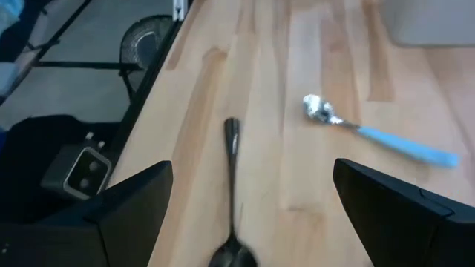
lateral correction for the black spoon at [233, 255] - Left
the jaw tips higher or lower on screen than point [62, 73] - Lower
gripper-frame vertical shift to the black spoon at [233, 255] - Down 112 millimetres
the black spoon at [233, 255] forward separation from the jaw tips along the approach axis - 56 millimetres
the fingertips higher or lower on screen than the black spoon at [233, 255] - Higher
